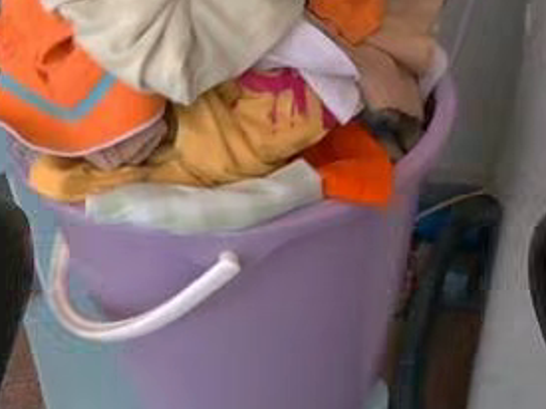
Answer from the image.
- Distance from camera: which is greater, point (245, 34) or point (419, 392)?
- Point (419, 392) is further.
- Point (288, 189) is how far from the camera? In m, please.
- 0.454 m, roughly.
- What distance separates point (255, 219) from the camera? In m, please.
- I'd say 0.447 m.
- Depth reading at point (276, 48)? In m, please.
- Somewhere near 0.461 m.
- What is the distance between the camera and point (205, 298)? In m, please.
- It's about 0.507 m away.
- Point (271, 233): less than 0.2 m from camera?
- no
